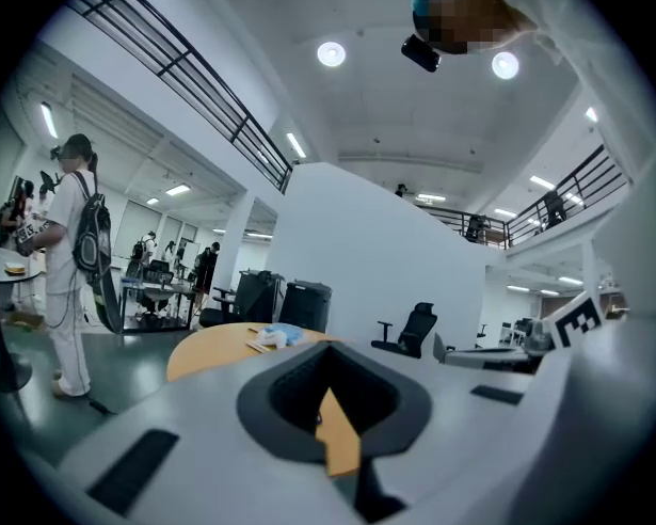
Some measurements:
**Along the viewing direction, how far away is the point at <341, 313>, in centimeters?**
Roughly 239.5 cm.

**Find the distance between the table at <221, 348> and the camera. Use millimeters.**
About 548 mm.

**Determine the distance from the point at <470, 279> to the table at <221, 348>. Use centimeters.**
~298.6 cm

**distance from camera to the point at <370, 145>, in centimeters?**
476.7 cm or so.

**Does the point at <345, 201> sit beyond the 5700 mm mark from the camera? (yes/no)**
no

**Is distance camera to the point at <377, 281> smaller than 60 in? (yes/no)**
no

